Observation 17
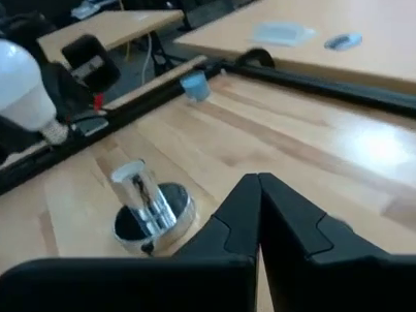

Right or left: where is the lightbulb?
left

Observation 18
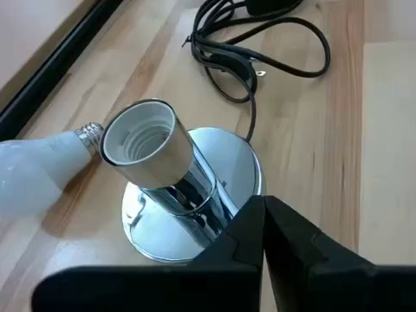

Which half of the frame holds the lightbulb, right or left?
left

